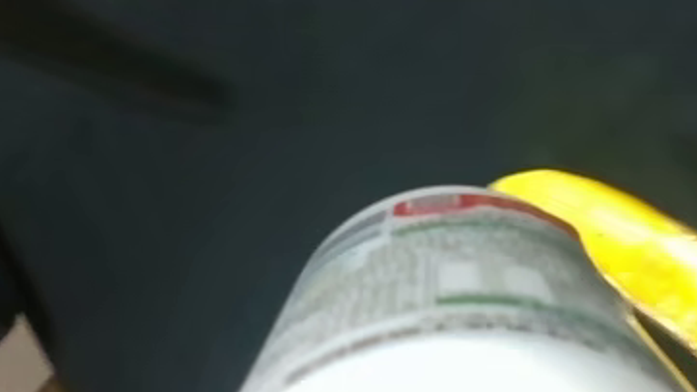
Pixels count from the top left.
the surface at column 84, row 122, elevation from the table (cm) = 0.0
